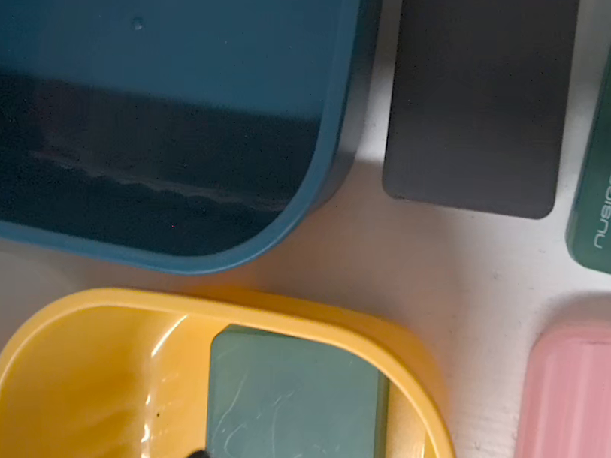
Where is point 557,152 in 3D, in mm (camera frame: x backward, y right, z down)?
(-169, 92, -26)

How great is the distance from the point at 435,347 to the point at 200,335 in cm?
10.6

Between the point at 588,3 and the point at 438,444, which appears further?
the point at 588,3

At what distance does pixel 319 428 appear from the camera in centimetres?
20.8

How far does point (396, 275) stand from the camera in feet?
0.73

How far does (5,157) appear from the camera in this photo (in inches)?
11.02

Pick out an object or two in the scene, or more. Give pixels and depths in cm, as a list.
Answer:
- ribbed pink case [601, 444]: 18.2 cm
- blue tub [119, 15]: 25.5 cm

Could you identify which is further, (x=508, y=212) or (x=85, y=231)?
(x=85, y=231)

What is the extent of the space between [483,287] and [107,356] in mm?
158

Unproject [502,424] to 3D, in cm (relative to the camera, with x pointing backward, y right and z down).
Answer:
(-21.1, 8.5, 8.0)

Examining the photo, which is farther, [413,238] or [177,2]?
[177,2]

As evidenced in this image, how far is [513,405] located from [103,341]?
16.9 centimetres

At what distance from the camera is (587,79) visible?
7.19 inches

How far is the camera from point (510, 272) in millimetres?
203

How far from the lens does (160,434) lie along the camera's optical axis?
264 mm

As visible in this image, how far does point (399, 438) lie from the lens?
0.730 ft

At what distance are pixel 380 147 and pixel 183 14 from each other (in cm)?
10.4

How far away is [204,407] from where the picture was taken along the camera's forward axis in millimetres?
256
